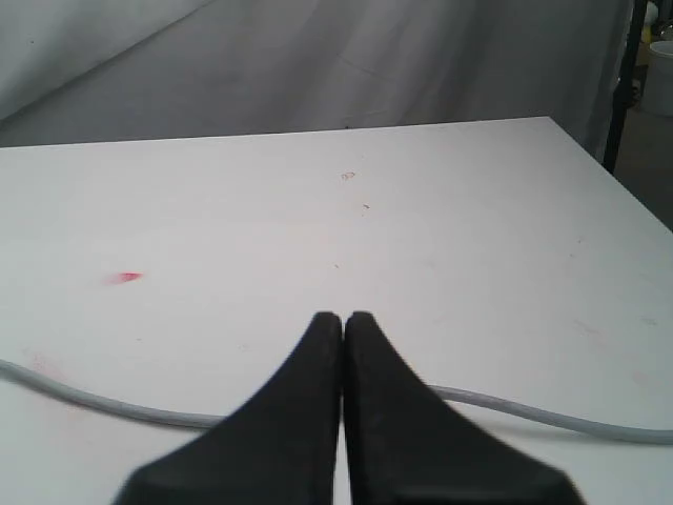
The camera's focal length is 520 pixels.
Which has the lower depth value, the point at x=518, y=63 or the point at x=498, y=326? point at x=498, y=326
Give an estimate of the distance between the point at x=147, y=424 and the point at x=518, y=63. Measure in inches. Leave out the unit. 33.8
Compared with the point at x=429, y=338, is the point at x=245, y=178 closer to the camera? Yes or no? No
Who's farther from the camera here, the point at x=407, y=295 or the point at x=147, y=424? point at x=407, y=295
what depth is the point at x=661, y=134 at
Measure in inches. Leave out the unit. 92.1
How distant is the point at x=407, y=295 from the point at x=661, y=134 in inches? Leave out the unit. 96.1
